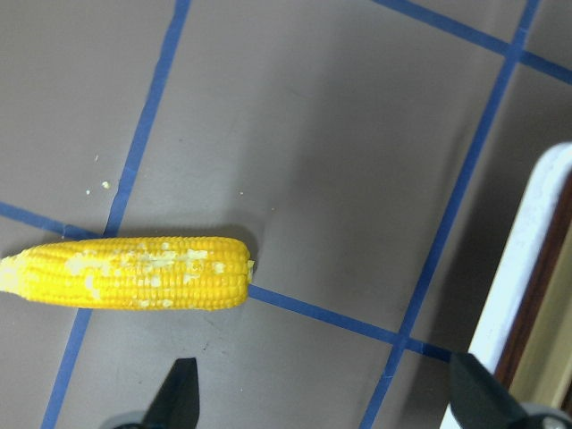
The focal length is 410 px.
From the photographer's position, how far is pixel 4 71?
289 millimetres

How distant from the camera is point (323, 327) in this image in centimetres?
33.1

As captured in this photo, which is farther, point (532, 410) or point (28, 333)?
point (28, 333)

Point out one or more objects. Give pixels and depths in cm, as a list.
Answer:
- corn (135, 273): 26.8 cm

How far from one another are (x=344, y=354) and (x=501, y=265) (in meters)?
0.183

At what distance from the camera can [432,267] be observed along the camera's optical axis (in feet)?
1.084

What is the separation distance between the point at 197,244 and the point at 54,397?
17.7 cm

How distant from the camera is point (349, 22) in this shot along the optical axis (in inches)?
11.90

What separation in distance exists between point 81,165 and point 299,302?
192mm

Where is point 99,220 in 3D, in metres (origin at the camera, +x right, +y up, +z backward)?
(-0.141, -0.003, -0.309)

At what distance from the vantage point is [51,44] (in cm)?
28.9

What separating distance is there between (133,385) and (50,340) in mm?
72

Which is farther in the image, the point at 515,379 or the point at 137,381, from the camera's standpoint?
the point at 137,381

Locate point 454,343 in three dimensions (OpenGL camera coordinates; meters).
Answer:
(0.136, -0.105, -0.341)

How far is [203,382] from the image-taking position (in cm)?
33.1

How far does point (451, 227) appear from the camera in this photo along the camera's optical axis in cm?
32.8

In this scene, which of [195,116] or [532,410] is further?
[195,116]

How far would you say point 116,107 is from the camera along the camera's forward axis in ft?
0.978
